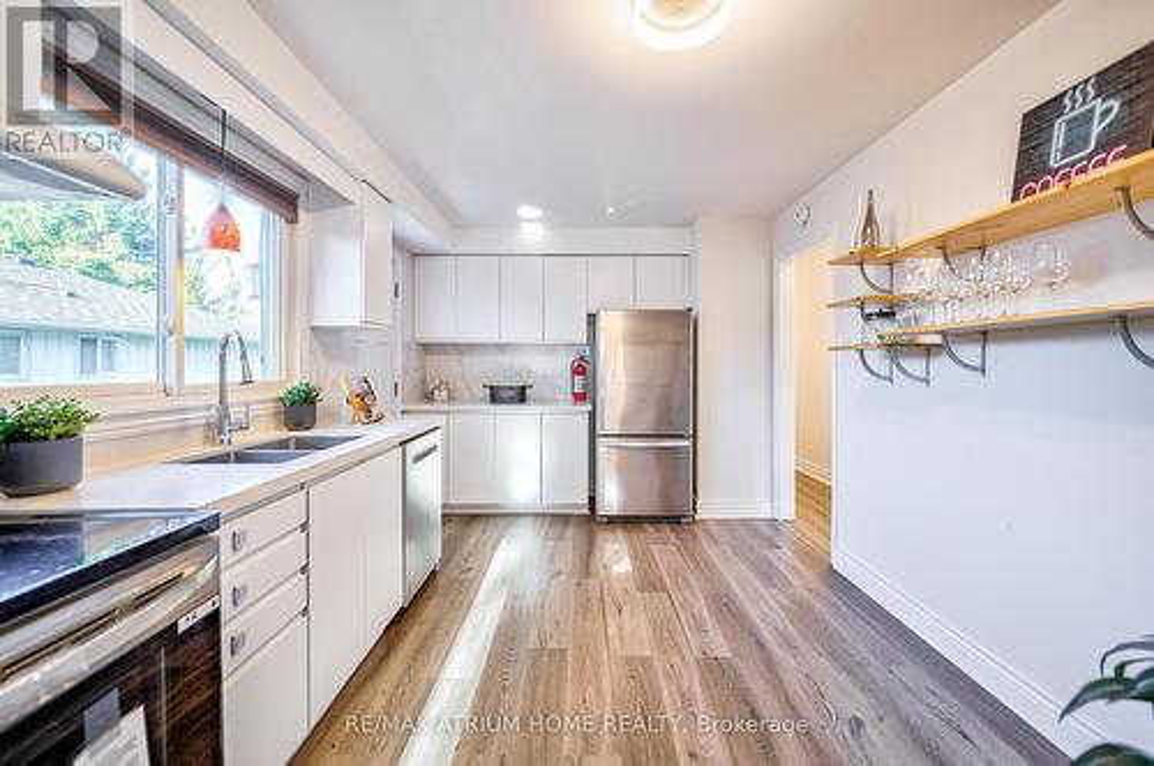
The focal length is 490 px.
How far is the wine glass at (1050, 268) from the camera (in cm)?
150.8
